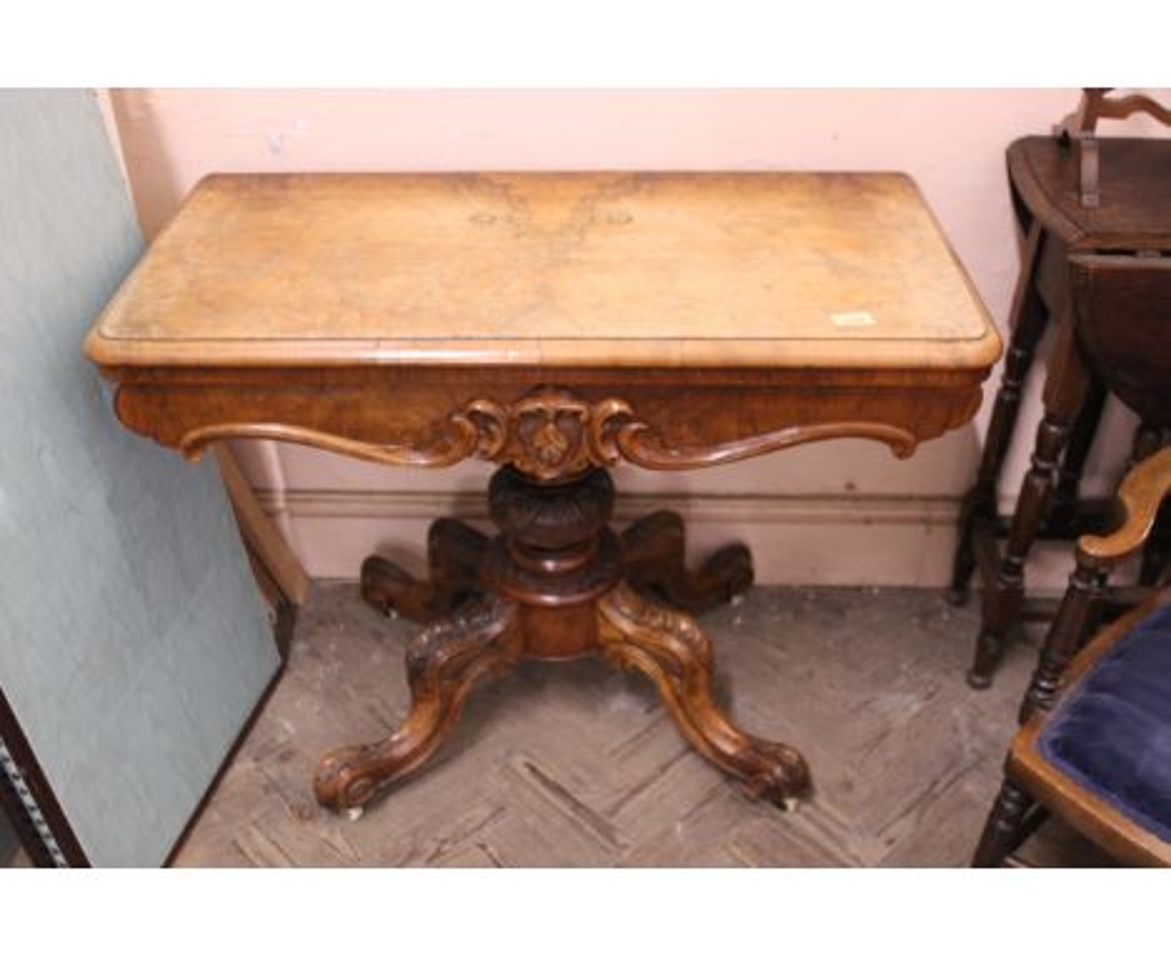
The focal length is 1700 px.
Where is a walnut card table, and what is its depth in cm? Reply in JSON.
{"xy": [551, 391], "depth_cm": 165.4}
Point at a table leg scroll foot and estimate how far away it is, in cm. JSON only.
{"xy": [691, 691], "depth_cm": 201.1}
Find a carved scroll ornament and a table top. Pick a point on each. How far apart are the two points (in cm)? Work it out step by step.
Carved scroll ornament: pixel (551, 439), depth ~ 167.7 cm
Table top: pixel (554, 271), depth ~ 172.3 cm
Difference across the image ~ 17.1 cm
Depth difference = 172.3 - 167.7 = 4.6 cm
Total distance = sqrt(difference across the image**2 + depth difference**2) = sqrt(17.1**2 + 4.6**2) = 17.7 cm
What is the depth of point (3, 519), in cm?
168.5
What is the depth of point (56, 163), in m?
1.749
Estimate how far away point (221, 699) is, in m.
2.088
